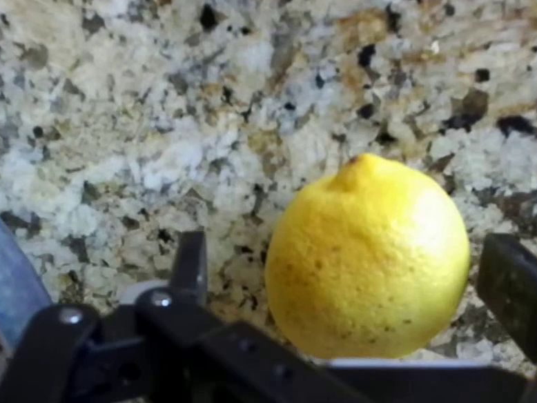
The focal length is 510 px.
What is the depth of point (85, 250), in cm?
21.7
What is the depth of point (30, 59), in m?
0.20
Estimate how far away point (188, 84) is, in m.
0.19
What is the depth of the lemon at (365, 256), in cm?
15.2
